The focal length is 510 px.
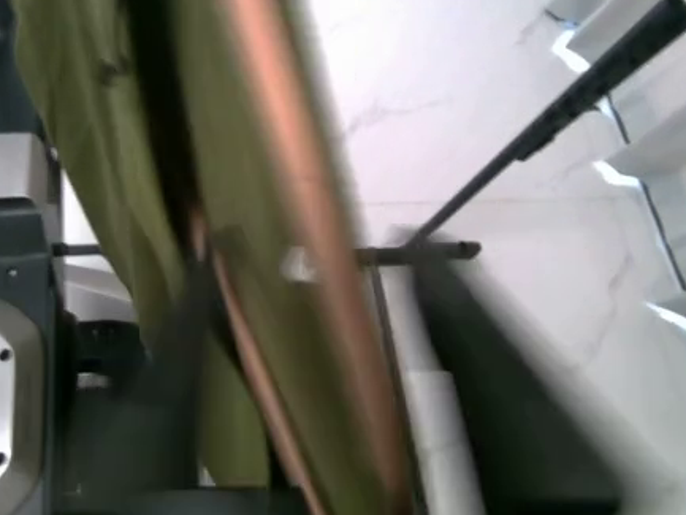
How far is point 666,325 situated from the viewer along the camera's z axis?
4.525ft

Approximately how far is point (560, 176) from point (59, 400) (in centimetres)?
140.3

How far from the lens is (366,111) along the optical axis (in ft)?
4.408

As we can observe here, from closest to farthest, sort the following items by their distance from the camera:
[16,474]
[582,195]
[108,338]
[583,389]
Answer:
1. [16,474]
2. [108,338]
3. [583,389]
4. [582,195]

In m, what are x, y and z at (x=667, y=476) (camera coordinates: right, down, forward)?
(0.717, 0.488, 1.240)

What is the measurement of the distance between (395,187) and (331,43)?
1.466 feet

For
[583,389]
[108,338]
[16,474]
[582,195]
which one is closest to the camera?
[16,474]

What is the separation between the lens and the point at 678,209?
143.8cm

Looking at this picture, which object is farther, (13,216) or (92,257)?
(92,257)

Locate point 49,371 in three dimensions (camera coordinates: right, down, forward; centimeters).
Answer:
(-19.3, 7.5, 31.5)

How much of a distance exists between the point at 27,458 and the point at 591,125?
5.331 feet

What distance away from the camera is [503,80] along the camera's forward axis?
1.519 metres

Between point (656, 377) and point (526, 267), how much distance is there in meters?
0.396

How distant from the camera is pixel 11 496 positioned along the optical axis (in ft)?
0.910

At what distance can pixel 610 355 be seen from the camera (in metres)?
1.305

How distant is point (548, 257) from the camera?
1354 millimetres

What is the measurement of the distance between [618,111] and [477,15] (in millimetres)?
494

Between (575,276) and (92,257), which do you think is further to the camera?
(575,276)

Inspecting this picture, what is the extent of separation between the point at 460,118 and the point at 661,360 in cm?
77.5

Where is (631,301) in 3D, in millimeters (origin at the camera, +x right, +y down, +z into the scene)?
(711, 110, 1377)

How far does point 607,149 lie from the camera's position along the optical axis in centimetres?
153.8

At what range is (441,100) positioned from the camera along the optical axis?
1429 millimetres
